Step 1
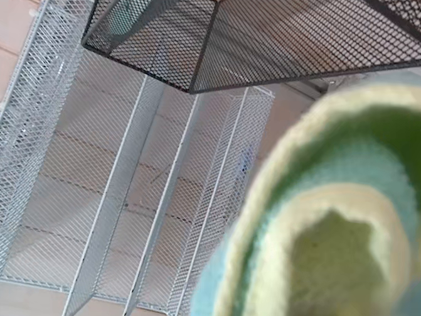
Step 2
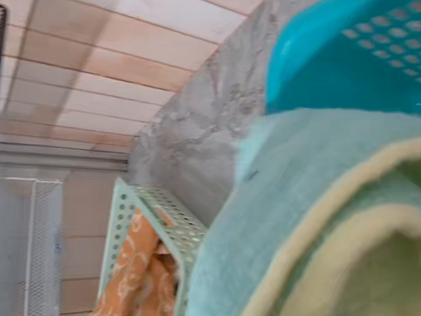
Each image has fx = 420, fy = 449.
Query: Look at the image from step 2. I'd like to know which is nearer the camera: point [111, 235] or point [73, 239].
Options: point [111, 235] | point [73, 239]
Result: point [111, 235]
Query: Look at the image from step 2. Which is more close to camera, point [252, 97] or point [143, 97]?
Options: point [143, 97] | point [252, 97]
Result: point [252, 97]
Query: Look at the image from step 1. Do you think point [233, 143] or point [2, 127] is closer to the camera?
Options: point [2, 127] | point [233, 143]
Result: point [2, 127]
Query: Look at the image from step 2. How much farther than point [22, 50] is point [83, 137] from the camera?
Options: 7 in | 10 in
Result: 10 in
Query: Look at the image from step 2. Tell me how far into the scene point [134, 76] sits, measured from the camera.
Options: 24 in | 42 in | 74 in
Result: 24 in
